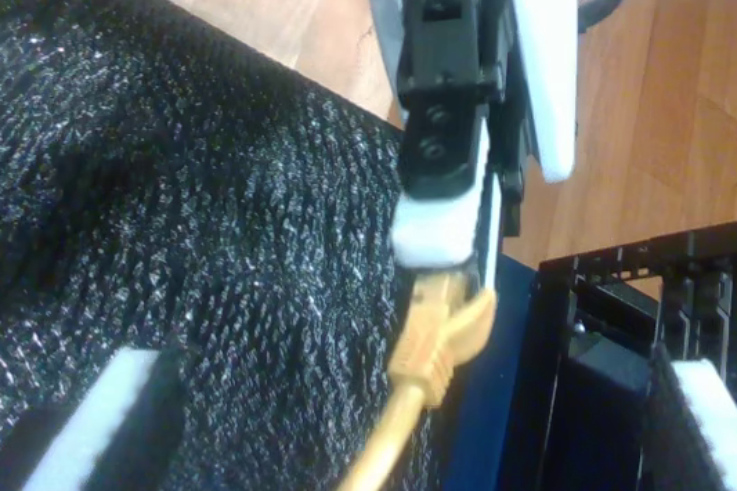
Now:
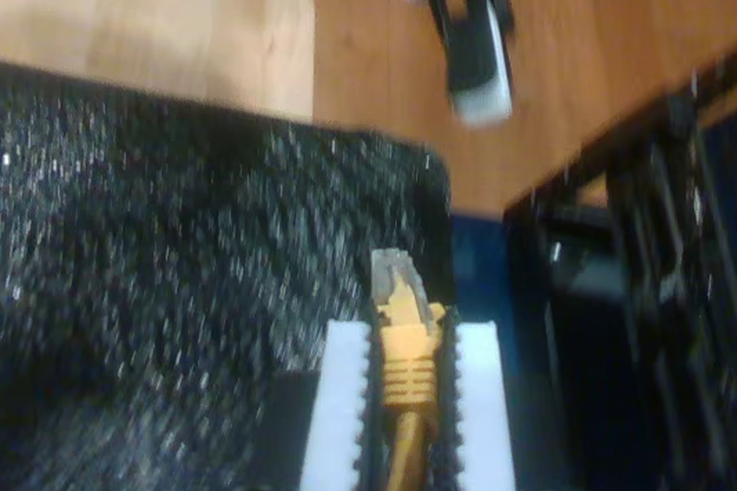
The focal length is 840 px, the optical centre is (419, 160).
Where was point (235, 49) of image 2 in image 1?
[337, 20]
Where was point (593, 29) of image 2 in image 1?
[639, 77]
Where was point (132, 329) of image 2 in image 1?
[183, 283]
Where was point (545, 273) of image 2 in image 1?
[568, 337]
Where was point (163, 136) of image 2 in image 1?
[264, 100]
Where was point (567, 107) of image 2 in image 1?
[591, 144]
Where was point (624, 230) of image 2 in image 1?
[671, 333]
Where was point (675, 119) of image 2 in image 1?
out of view
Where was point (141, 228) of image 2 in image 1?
[219, 186]
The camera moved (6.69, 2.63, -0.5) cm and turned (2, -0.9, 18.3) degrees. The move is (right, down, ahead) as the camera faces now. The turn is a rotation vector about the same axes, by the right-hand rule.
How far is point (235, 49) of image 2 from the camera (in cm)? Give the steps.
In image 1: (337, 20)
Lens distortion: small
Corrected for the turn = (337, 20) rotated by (-2, 0.9, -18.3) degrees = (316, 80)
Shift in x = 316 − 235 = 81 px
Pixels from centre = 316 − 419 = -103 px
Depth = (focal length × move right − pixels from centre × move ahead) ÷ shift = (840 × 6.69 − (-103) × (-0.5)) ÷ 81 = (5619.6 − 51.5) ÷ 81 = 5568.1 ÷ 81 = 68.7 cm
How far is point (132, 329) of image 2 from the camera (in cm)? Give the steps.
In image 1: (183, 283)
Lens distortion: small
Corrected for the turn = (183, 283) rotated by (-2, 0.9, -18.3) degrees = (251, 378)
Shift in x = 251 − 132 = 119 px
Pixels from centre = 251 − 419 = -168 px
Depth = (focal length × move right − pixels from centre × move ahead) ÷ shift = (840 × 6.69 − (-168) × (-0.5)) ÷ 119 = (5619.6 − 84) ÷ 119 = 5535.6 ÷ 119 = 46.5 cm
